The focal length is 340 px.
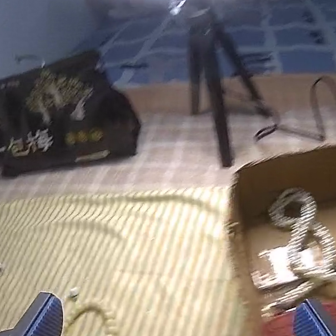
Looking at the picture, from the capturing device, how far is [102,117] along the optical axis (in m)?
0.418

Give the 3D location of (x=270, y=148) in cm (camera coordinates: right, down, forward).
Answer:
(12.2, -2.4, 39.7)

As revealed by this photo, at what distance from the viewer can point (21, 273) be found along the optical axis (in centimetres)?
33.8

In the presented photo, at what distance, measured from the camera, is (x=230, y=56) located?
399 mm

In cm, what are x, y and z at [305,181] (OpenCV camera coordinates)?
(12.6, 1.0, 29.6)

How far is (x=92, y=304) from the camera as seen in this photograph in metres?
0.286

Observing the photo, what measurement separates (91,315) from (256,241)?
162 millimetres

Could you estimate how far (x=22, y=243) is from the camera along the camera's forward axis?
371 millimetres

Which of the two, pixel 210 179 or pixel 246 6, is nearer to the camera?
pixel 210 179

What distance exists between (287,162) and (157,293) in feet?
0.529

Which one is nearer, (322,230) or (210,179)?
(322,230)

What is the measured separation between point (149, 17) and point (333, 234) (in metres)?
0.978

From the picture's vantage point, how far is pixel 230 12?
0.925 metres

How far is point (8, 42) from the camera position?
0.764 m

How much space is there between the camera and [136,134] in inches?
18.48

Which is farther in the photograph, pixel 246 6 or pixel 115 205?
pixel 246 6

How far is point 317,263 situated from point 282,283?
0.035 meters
